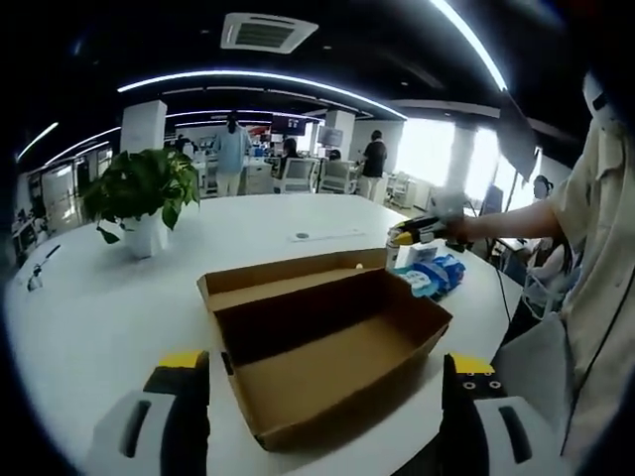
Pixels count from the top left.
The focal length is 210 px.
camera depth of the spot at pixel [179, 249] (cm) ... 48
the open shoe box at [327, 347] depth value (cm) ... 30
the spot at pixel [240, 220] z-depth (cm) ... 71
